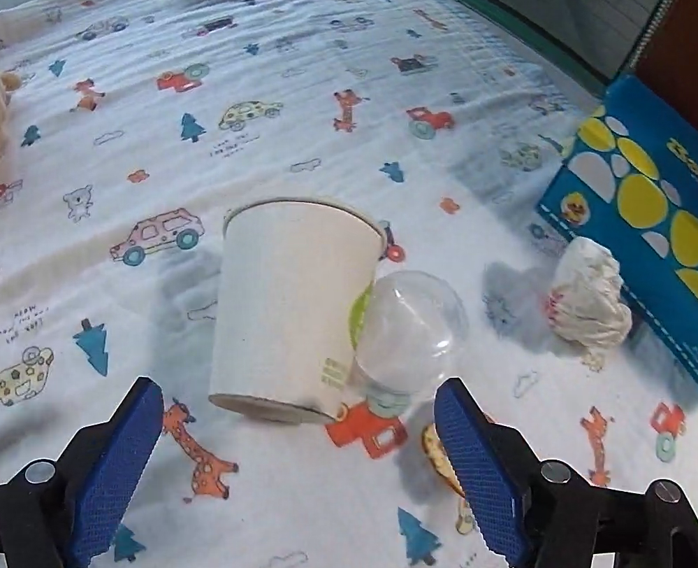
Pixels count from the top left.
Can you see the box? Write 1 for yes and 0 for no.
1
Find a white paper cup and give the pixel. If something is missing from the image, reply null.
(291, 309)
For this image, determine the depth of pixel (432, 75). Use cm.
36.0
